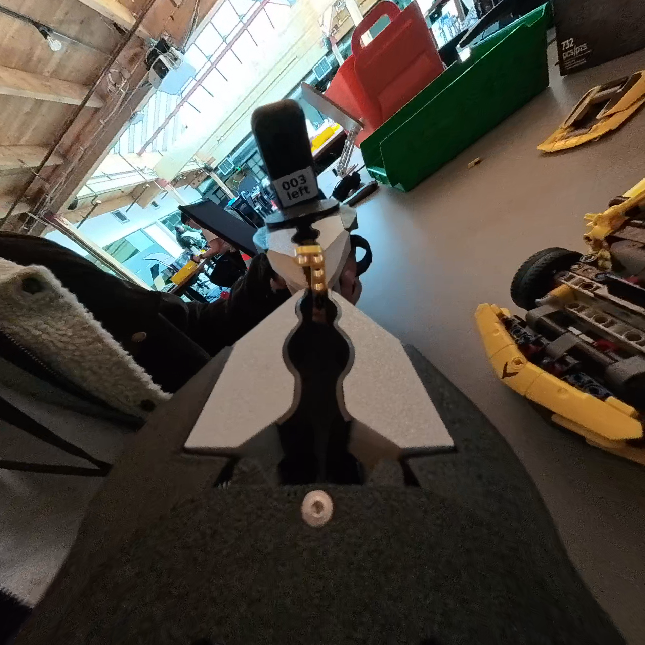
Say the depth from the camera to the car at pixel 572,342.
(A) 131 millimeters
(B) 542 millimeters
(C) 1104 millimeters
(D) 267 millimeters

A

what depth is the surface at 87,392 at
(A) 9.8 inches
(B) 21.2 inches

A

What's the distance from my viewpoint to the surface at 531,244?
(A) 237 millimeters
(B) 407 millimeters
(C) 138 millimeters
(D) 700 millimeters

A

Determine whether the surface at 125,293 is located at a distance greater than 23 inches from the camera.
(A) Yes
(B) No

B

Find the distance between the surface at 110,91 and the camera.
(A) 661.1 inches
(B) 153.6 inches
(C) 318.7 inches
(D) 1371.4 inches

B

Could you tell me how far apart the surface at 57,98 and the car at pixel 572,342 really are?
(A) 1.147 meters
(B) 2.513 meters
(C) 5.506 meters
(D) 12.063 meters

C

